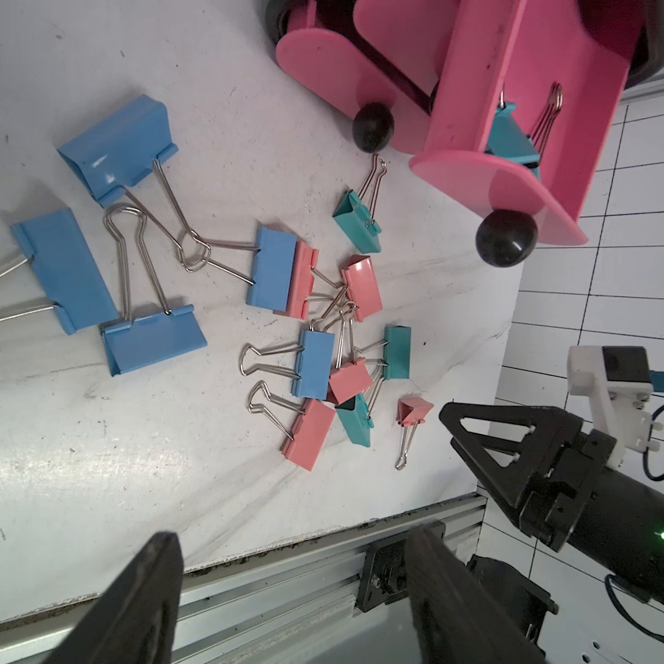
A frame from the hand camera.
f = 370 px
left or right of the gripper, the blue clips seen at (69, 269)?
The blue clips seen at (69, 269)? left.
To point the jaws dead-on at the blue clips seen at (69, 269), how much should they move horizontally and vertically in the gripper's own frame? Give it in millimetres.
It's 96 millimetres left and 35 millimetres up in the gripper's frame.
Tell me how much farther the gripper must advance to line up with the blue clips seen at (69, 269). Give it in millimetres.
It's 102 millimetres.
